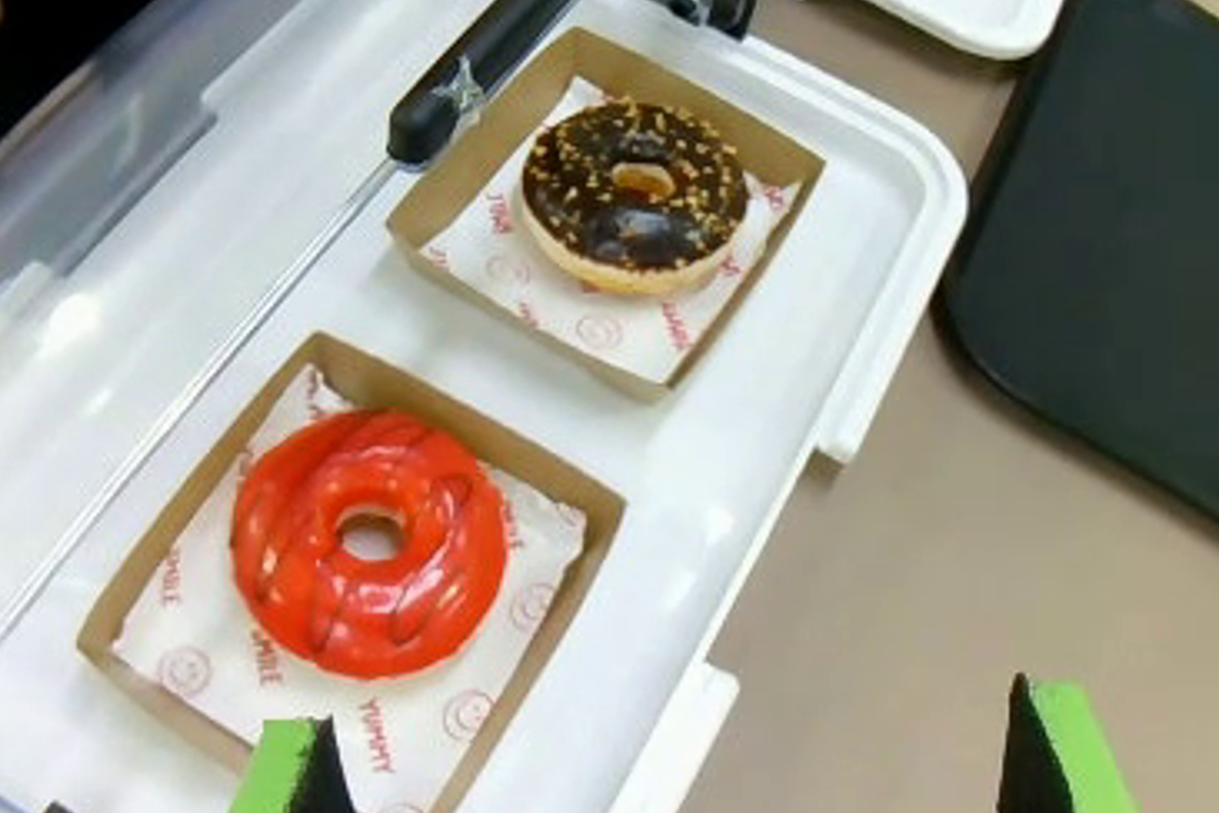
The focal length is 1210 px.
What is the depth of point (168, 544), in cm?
39.1
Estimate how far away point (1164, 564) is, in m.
0.47
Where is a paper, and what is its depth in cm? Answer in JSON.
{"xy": [631, 331], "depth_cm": 47.8}
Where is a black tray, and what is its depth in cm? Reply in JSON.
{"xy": [1187, 264], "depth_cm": 55.5}
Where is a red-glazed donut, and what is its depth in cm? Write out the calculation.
Location: (358, 614)
Endpoints: (244, 481), (489, 603)
Size in pixels = sqrt((489 - 244)^2 + (603 - 481)^2) = 274 px
Real size: about 9.0 cm
Depth = focal length * real size / size in pixels = 1210 * 9.0 / 274 = 39.7 cm
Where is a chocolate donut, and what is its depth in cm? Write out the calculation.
Location: (631, 181)
Endpoints: (524, 196), (747, 196)
Size in pixels = 747 - 524 = 223 px
Real size: about 9.2 cm
Depth = focal length * real size / size in pixels = 1210 * 9.2 / 223 = 49.9 cm
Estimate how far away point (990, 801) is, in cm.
40.4
